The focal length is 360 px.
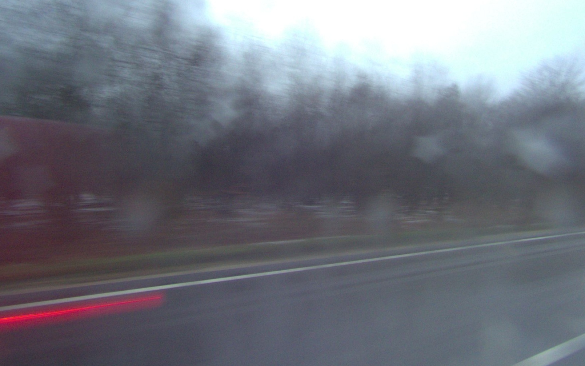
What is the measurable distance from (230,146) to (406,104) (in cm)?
925

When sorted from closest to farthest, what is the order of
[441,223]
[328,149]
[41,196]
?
1. [41,196]
2. [441,223]
3. [328,149]

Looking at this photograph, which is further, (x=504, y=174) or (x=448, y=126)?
(x=504, y=174)

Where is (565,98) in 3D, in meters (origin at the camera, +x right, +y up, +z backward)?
(21.21, 6.30, -28.21)

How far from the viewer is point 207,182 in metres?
2.26

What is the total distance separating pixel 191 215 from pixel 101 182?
535 millimetres

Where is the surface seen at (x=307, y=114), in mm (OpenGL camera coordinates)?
(624, 2736, -14797)

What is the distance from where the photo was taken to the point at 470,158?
20084 millimetres

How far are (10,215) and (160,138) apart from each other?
85 centimetres

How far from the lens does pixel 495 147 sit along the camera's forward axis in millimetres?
22908

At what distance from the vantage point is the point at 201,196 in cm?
226

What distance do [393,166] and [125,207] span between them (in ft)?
72.1

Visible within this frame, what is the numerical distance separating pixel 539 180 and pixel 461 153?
54.0ft

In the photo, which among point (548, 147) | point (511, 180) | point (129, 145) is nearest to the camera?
point (129, 145)

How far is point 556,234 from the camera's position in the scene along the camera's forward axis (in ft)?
33.8

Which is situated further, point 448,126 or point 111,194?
point 448,126

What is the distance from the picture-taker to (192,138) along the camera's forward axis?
2291 millimetres

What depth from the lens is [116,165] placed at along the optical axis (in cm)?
203

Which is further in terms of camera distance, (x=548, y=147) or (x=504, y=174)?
(x=504, y=174)

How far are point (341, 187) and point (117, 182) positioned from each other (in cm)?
1612

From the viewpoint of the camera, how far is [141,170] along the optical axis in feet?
6.82

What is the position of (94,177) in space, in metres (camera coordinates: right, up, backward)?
(-1.09, 0.03, -1.95)

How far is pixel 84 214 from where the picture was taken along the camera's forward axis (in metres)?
1.87
